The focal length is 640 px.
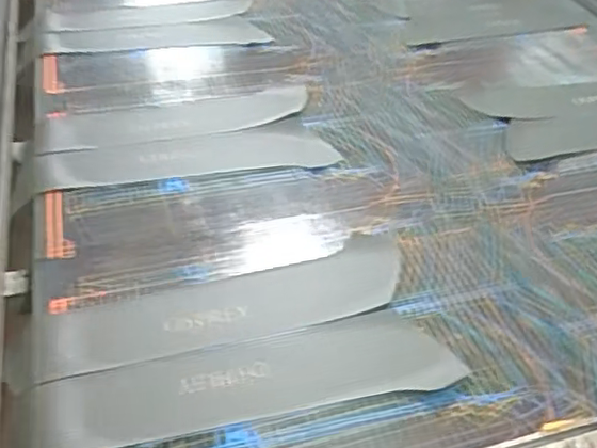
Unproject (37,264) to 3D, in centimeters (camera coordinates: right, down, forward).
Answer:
(-30.8, 4.7, 77.2)

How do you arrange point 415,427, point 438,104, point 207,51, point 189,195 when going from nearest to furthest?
1. point 415,427
2. point 189,195
3. point 438,104
4. point 207,51

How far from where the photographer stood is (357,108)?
3.494 feet

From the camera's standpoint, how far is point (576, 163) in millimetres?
970

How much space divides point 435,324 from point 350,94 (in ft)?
1.699

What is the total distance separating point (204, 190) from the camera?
0.883m

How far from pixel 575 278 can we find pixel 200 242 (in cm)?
46.7

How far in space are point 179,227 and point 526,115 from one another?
615 millimetres

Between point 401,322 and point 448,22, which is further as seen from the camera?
point 448,22

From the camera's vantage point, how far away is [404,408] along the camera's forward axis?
24.99 inches

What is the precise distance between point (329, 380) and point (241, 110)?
1.748ft

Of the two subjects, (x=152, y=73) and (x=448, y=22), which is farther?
(x=448, y=22)

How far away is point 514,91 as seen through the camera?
1137mm

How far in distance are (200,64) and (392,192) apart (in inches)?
18.88

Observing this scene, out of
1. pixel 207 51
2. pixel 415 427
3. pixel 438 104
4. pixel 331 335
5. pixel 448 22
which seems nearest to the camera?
pixel 415 427

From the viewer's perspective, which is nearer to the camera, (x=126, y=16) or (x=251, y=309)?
(x=251, y=309)

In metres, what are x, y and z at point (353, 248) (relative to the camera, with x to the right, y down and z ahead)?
(0.069, 0.030, 0.805)

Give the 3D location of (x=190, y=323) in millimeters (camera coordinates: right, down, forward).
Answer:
(-118, 109, 706)

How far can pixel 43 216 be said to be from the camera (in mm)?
851

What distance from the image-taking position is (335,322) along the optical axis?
71.4 centimetres

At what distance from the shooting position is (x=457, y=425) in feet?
2.045

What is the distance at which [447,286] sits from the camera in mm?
768

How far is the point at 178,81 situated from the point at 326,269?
0.518 metres
